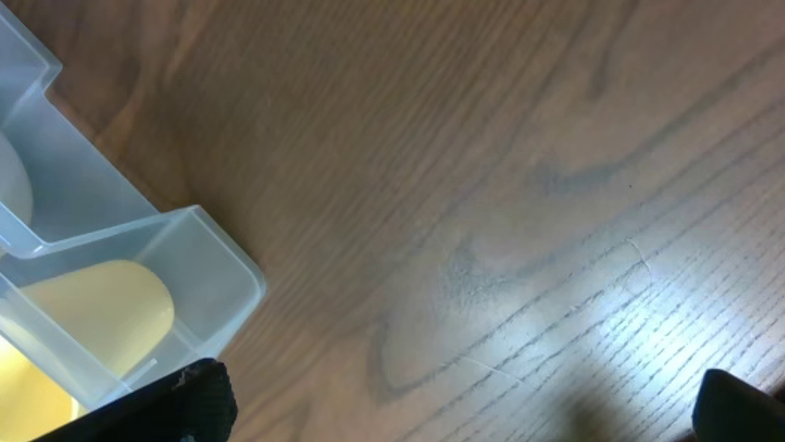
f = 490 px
**Along the approach vector, what's the offset from the TCP to the container seen at (94, 224)?
A: 34 centimetres B: 99 centimetres C: 58 centimetres D: 20 centimetres**
D: 20 centimetres

**Is the container seen at (94, 224) located on the left relative to the gripper in this image?
A: No B: Yes**
B: Yes

